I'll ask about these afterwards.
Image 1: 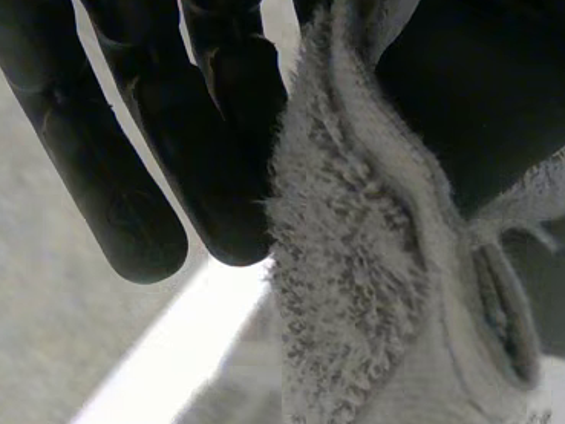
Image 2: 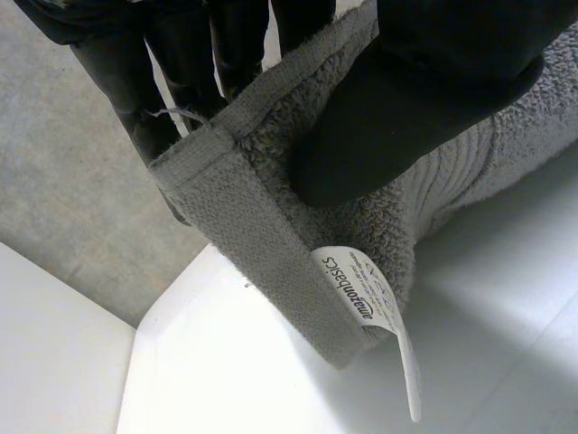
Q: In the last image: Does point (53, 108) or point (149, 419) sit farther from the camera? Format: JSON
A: {"estimate": "point (53, 108)"}
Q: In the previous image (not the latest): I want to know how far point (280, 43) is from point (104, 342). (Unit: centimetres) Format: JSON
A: {"estimate_cm": 39.7}
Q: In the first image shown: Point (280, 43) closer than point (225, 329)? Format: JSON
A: {"estimate": false}
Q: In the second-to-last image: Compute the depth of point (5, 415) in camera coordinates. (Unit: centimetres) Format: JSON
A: {"estimate_cm": 60.4}
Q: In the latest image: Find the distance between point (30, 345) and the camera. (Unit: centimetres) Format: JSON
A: {"estimate_cm": 42.5}
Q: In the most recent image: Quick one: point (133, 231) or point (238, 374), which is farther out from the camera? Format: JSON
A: {"estimate": "point (133, 231)"}
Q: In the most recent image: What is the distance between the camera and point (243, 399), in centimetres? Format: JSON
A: {"estimate_cm": 32.7}
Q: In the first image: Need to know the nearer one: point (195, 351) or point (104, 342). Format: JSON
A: {"estimate": "point (195, 351)"}
